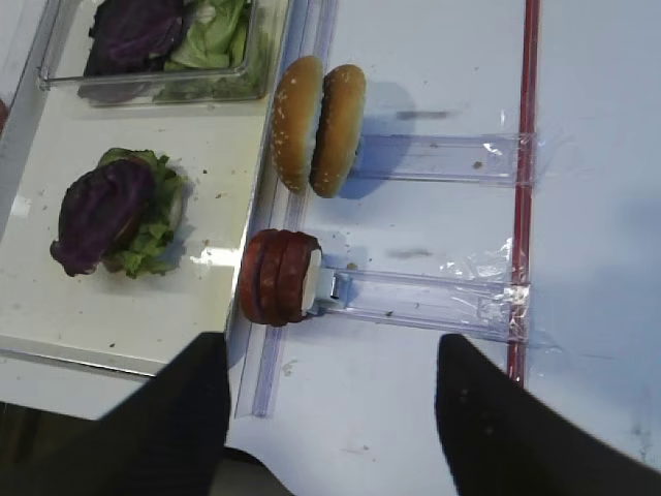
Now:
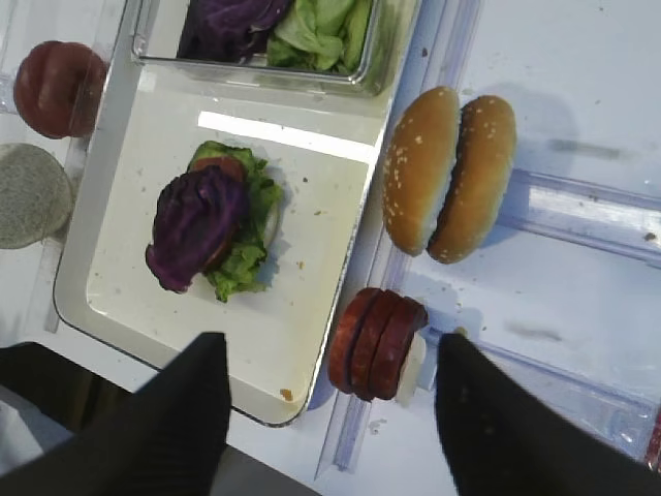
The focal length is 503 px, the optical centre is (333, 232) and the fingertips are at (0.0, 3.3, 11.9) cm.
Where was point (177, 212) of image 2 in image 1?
[84, 196]
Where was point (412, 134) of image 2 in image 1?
[289, 79]
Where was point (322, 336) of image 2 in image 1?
[231, 292]
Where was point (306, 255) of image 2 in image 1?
[210, 233]
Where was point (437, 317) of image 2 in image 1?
[331, 259]
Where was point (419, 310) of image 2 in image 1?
[313, 239]
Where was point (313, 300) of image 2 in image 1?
[220, 270]
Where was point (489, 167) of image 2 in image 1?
[348, 98]
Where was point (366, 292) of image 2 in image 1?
[266, 230]
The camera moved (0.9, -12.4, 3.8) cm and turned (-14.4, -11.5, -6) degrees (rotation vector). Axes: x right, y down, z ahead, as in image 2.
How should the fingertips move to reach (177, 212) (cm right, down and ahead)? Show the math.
In image 1: (84, 196)
Lens distortion: small
Without the rotation = (84, 196) rotated by (14.4, 11.5, 6) degrees = (202, 51)
Disparity in y = 51 - 212 = -161 px
Pixels from centre = 51 - 232 = -181 px
Depth = (focal length * move down - pixels from centre * move ahead) / disparity = (503 * (-12.4) - (-181) * 3.8) / (-161) = (-6237.2 - (-687.8)) / (-161) = -5549.4 / (-161) = 34.5 cm
Right of the camera = (x - centre x) * depth / focal length = (177 - 333) * 34.5 / 503 = -10.7 cm
Down from the camera = (y - centre y) * depth / focal length = (212 - 232) * 34.5 / 503 = -1.4 cm
From the fingertips = (right, down, depth) - fingertips = (-10.7, -1.4, 34.5) - (0.0, 3.3, 11.9) = (-10.7, -4.7, 22.6) cm
Would closing now pinch that exact spot? no
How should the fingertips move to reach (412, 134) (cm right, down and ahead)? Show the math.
In image 1: (289, 79)
Lens distortion: small
Without the rotation = (289, 79) rotated by (14.4, 11.5, 6) degrees = (417, -75)
Disparity in y = -75 - 134 = -209 px
Pixels from centre = -75 - 232 = -307 px
Depth = (focal length * move down - pixels from centre * move ahead) / disparity = (503 * (-12.4) - (-307) * 3.8) / (-209) = (-6237.2 - (-1166.6)) / (-209) = -5070.6 / (-209) = 24.3 cm
Right of the camera = (x - centre x) * depth / focal length = (412 - 333) * 24.3 / 503 = 3.8 cm
Down from the camera = (y - centre y) * depth / focal length = (134 - 232) * 24.3 / 503 = -4.7 cm
From the fingertips = (right, down, depth) - fingertips = (3.8, -4.7, 24.3) - (0.0, 3.3, 11.9) = (3.8, -8.0, 12.4) cm
Would closing now pinch that exact spot? no
